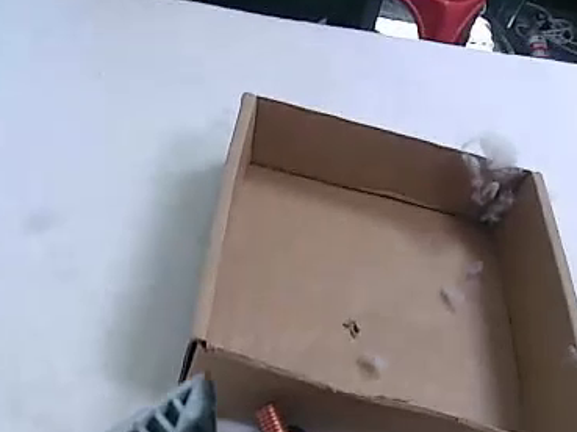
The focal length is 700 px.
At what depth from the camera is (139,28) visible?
18.77 inches

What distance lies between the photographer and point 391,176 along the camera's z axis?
381 millimetres

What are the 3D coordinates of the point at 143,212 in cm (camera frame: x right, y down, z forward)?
(-7.2, -0.2, 34.7)

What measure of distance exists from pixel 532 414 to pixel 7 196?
25.6cm

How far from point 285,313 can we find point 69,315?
0.094 m

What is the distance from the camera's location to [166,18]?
49.8 centimetres

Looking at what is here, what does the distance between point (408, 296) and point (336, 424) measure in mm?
105

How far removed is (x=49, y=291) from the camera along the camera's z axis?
29.5cm

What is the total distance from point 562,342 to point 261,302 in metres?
0.129

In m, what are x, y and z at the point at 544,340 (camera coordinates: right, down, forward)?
(0.113, 0.055, 0.315)

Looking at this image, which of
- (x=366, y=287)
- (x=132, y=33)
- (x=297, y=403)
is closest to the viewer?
(x=297, y=403)

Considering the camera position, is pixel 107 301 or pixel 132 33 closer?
pixel 107 301

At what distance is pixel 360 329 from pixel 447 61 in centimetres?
31.3

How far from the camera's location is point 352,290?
341 millimetres

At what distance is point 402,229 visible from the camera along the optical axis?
38.6 centimetres

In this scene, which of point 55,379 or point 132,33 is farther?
point 132,33

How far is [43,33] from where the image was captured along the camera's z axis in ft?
1.440

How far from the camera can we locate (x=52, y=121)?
379 mm

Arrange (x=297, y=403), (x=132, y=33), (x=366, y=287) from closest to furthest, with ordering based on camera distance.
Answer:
1. (x=297, y=403)
2. (x=366, y=287)
3. (x=132, y=33)

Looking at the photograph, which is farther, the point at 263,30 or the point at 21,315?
the point at 263,30

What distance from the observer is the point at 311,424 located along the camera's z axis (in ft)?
0.860

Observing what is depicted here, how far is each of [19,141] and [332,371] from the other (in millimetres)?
197

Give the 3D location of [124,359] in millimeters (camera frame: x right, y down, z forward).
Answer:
(-67, 58, 281)
